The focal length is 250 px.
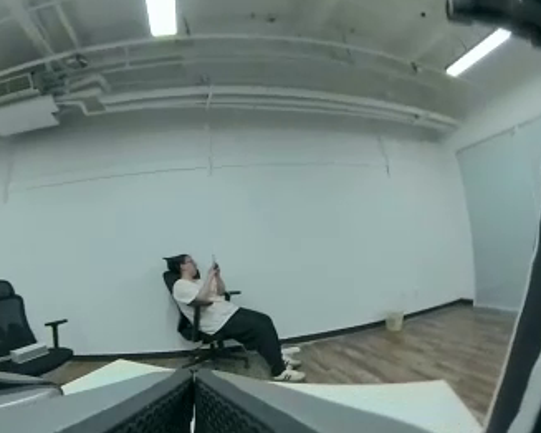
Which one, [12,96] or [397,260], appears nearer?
[12,96]

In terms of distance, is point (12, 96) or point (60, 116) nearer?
point (12, 96)

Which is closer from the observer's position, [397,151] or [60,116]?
[60,116]

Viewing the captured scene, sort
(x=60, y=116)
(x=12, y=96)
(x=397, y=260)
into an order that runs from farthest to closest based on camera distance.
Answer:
(x=397, y=260)
(x=60, y=116)
(x=12, y=96)

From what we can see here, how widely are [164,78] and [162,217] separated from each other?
160.3 centimetres

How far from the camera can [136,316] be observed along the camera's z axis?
7.084 feet

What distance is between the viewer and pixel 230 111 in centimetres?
294.0

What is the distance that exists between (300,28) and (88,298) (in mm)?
3943

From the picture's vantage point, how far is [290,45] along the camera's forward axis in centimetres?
273.3

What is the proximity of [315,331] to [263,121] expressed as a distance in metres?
2.558

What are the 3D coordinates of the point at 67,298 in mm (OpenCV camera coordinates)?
(-2067, 841, 1925)

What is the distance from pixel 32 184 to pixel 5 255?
35.16 inches

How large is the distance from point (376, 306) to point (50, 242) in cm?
394.5

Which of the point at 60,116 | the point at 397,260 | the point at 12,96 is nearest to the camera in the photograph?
the point at 12,96

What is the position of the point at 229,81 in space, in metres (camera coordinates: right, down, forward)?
(-0.422, -1.622, 2.827)

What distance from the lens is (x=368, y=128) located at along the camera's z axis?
3570 millimetres

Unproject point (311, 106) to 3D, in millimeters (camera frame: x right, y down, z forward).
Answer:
(511, -1260, 2890)

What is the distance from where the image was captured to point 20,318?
1228 millimetres

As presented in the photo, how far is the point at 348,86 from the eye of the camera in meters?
3.291

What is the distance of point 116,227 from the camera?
88.49 inches

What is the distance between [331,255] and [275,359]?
142.2 cm

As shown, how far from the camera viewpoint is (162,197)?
2.476 metres

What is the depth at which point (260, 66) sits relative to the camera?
2.886 m
